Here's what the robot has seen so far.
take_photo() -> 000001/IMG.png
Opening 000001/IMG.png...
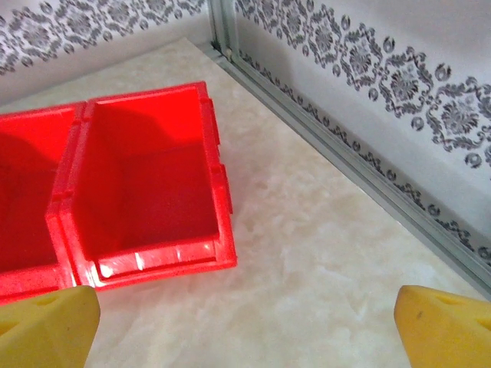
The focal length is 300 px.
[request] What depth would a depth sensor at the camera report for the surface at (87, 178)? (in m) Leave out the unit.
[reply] 0.249
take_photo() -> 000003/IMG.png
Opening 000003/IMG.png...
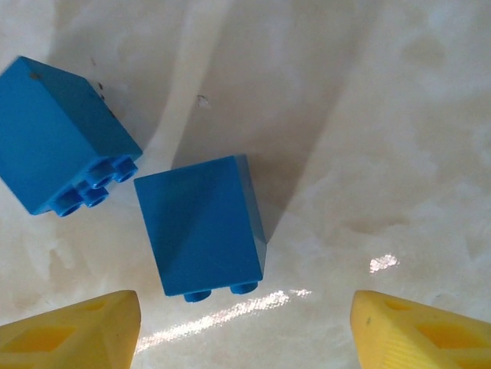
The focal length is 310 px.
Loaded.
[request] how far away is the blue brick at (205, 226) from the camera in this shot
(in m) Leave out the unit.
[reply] 0.093
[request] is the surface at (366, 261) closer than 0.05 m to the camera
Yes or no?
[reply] no
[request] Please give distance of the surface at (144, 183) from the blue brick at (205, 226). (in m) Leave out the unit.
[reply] 0.022
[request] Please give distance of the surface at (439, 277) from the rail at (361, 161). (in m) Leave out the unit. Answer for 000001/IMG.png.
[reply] 0.164
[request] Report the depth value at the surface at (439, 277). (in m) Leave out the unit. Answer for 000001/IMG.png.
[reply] 0.247
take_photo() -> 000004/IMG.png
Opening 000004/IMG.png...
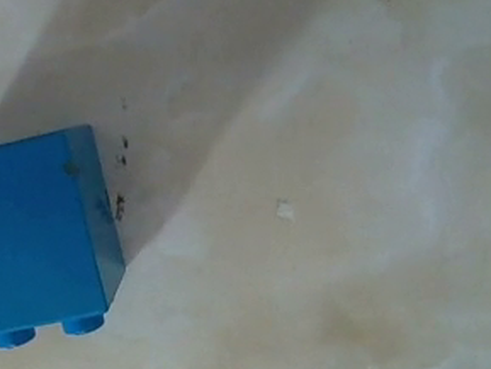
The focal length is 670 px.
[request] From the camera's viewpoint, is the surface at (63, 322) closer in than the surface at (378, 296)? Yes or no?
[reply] yes
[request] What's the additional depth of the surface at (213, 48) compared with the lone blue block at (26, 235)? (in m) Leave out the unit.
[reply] 0.027
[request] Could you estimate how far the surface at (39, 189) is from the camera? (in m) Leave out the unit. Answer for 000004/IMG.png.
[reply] 0.132
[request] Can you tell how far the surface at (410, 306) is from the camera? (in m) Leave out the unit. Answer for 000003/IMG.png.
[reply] 0.078
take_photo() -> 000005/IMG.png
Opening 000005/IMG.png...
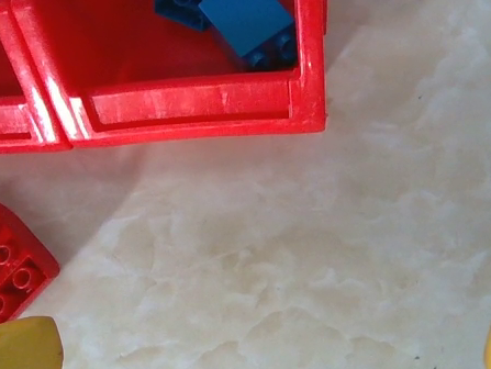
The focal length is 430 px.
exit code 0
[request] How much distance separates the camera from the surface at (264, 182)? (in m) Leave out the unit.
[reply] 0.218
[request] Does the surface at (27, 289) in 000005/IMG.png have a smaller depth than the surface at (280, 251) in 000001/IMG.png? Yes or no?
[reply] yes
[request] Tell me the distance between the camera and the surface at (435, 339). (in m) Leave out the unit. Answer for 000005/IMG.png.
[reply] 0.186
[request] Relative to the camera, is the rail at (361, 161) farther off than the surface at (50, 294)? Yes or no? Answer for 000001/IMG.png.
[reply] yes
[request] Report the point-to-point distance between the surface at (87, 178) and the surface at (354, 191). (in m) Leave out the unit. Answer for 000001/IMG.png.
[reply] 0.248
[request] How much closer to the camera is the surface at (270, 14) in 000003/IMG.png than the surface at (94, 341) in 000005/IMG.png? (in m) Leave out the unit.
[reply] 0.101
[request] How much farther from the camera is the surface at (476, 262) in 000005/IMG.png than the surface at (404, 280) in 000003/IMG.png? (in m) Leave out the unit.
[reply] 0.072
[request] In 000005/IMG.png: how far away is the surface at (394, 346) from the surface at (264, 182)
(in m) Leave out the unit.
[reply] 0.097
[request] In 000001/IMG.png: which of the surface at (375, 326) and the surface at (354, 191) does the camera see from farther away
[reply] surface at (354, 191)
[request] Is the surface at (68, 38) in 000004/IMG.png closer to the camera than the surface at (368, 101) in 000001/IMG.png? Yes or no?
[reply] yes
